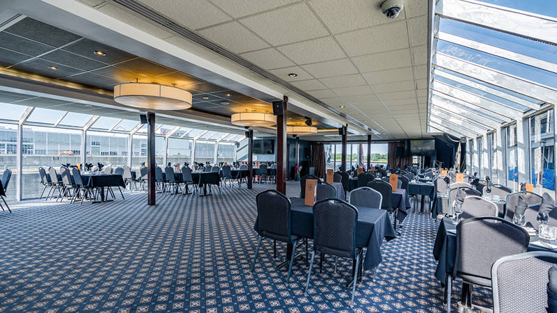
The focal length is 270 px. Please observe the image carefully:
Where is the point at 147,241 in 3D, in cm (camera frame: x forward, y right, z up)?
(471, -227, -149)

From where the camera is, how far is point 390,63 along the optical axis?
393 centimetres

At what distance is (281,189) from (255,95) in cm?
224

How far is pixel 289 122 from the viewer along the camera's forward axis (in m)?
12.5

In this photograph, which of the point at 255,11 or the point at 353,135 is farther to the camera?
the point at 353,135

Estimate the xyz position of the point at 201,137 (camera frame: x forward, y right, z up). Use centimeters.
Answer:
(1628, -463, 115)

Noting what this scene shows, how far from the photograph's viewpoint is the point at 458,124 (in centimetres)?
1030

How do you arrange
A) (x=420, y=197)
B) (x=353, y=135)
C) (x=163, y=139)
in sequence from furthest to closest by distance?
(x=353, y=135) > (x=163, y=139) > (x=420, y=197)

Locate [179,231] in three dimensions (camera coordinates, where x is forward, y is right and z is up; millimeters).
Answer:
(5367, -1955, -1485)

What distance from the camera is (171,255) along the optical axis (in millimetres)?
4051

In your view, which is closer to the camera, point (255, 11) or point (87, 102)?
point (255, 11)

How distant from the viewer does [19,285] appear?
10.1ft

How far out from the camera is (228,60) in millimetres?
4121

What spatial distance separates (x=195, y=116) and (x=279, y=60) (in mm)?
6550

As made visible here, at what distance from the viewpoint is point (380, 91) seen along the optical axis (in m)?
5.64

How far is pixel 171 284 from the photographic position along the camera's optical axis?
315 cm

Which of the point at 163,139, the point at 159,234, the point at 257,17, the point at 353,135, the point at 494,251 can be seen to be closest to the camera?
the point at 494,251

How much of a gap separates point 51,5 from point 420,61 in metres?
4.26

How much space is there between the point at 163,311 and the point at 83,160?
11218mm

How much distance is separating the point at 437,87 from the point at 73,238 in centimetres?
783

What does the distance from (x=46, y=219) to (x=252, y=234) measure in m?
5.00

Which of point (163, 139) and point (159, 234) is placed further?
point (163, 139)

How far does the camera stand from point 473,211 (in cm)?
354
